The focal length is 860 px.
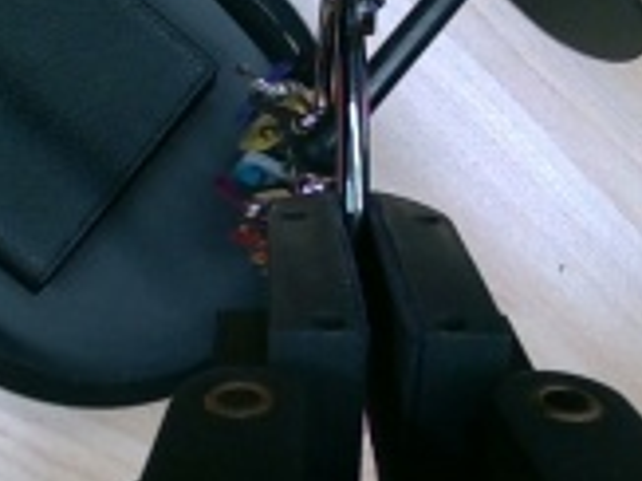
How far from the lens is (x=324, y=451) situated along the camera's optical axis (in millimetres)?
81

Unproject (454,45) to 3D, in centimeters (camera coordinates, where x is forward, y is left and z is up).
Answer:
(30.9, -4.8, 7.0)

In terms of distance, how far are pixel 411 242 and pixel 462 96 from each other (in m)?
0.22

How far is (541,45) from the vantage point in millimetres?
315

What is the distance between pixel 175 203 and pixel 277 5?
2.98 inches

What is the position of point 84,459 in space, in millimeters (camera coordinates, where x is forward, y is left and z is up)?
(294, 82, -76)

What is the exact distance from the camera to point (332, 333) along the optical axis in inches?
3.13

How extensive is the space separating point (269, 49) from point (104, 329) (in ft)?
0.37

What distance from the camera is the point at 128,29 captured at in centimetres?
28.5

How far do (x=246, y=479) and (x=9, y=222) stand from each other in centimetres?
23.4

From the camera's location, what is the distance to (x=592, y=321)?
0.33 m

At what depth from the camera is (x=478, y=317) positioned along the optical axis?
0.271ft

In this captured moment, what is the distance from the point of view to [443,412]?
0.08 metres

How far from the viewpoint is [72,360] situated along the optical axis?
0.952 feet

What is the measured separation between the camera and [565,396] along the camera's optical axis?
2.98 inches

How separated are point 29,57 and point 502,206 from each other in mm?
174

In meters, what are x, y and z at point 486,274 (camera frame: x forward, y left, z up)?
(0.317, -0.060, -0.012)
